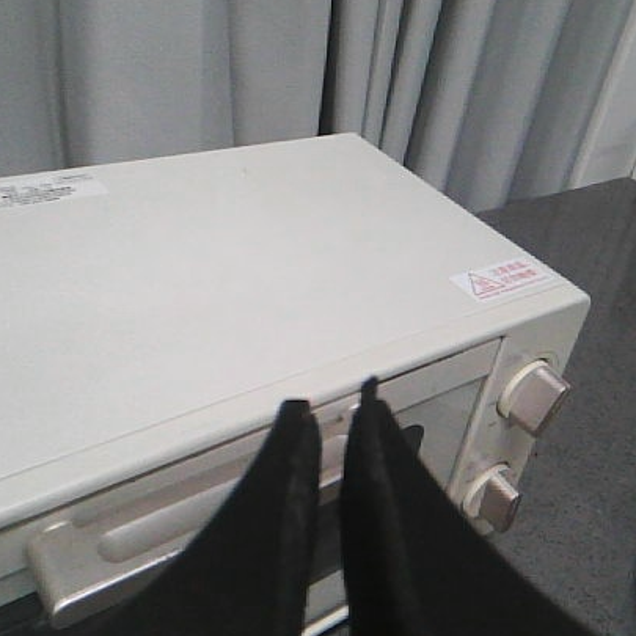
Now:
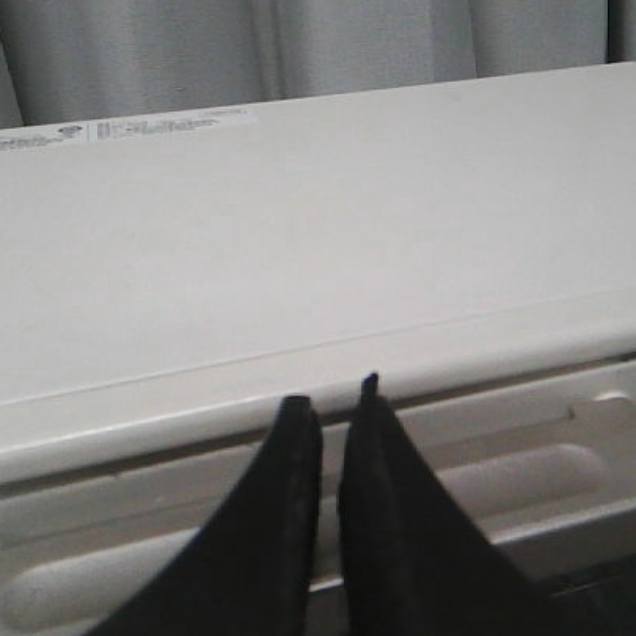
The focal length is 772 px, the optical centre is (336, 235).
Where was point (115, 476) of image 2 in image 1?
[134, 482]
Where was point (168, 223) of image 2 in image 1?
[91, 305]
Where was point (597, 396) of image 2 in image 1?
[354, 408]
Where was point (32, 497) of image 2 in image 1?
[95, 499]
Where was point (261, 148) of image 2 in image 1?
[121, 222]
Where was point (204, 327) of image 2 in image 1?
[155, 391]
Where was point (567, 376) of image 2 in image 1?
[341, 401]
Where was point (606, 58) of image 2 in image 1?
[330, 81]
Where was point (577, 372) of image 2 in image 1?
[346, 398]
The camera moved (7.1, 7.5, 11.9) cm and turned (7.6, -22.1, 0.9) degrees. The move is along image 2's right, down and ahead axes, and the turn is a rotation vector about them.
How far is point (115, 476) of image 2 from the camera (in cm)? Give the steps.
Same point in image 1: (134, 482)
Lens distortion: small
Without the rotation = (134, 482) rotated by (-7.6, 22.1, -0.9) degrees = (439, 595)
Shift in x = 439 - 115 = 324 px
Pixels from centre = 439 - 336 = 103 px
Depth = (focal length · move right - pixels from centre · move ahead) / shift = (772 · 7.1 - 103 · 11.9) / 324 = (5481.2 - 1225.7) / 324 = 4255.5 / 324 = 13.1 cm
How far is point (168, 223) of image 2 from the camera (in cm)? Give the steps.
Same point in image 1: (91, 305)
Lens distortion: small
Without the rotation = (91, 305) rotated by (-7.6, 22.1, -0.9) degrees = (397, 407)
Shift in x = 397 - 168 = 229 px
Pixels from centre = 397 - 336 = 61 px
Depth = (focal length · move right - pixels from centre · move ahead) / shift = (772 · 7.1 - 61 · 11.9) / 229 = (5481.2 - 725.9) / 229 = 4755.3 / 229 = 20.8 cm
